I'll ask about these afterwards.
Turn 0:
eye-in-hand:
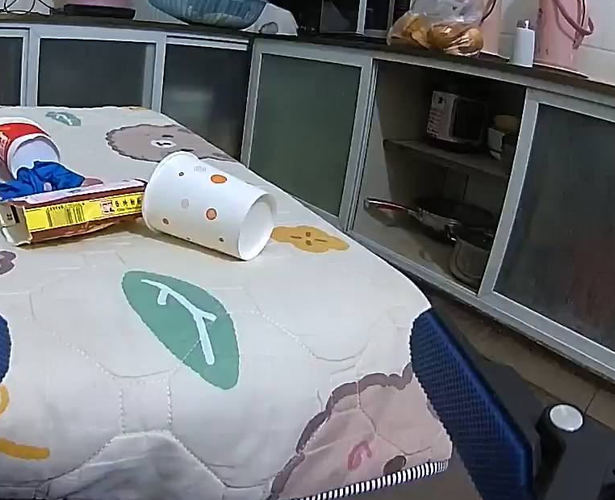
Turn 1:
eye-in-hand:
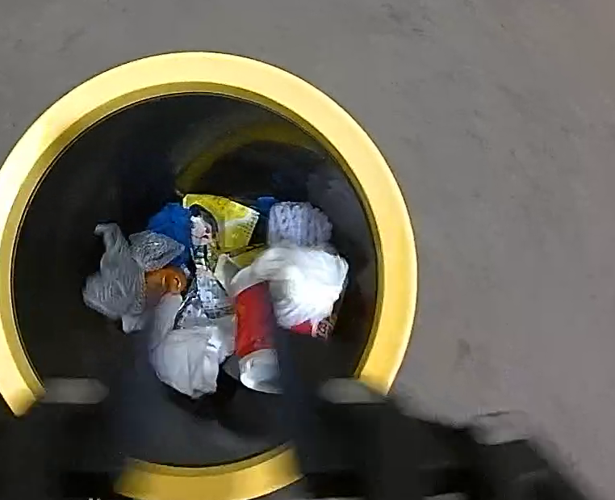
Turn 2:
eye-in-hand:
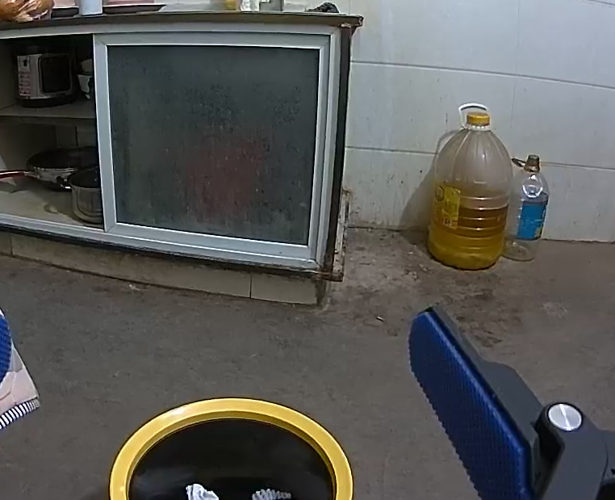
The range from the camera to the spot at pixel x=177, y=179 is one thousand two hundred twenty-three millimetres.
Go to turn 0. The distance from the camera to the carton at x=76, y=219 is three hundred twenty-seven millimetres.
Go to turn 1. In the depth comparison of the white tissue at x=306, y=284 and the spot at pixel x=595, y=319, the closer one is the white tissue at x=306, y=284.
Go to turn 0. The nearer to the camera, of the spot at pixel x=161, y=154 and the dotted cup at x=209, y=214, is the dotted cup at x=209, y=214.
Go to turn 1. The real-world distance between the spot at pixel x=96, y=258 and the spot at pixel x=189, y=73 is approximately one hundred ninety-three millimetres.
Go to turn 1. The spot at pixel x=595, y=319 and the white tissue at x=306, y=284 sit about three hundred ninety-eight millimetres from each other.
